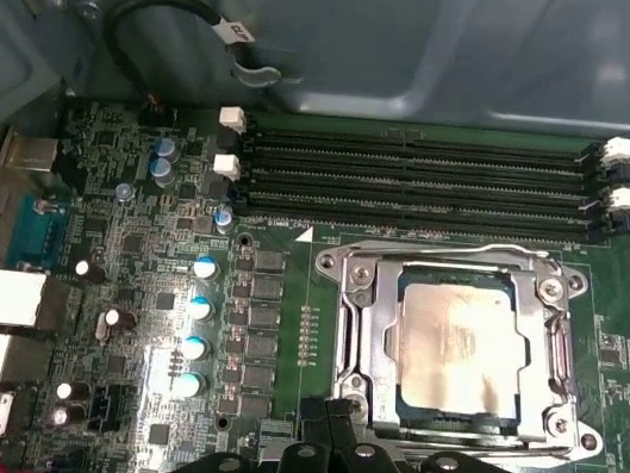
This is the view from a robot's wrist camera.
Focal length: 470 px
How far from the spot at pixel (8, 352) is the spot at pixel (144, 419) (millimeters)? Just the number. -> 49
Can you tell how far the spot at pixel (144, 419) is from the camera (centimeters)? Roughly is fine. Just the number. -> 16
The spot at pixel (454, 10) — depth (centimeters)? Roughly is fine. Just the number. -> 14
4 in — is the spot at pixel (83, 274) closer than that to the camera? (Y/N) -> N
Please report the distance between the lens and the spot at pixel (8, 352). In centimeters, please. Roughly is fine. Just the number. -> 14
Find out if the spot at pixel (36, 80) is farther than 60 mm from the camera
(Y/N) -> Y
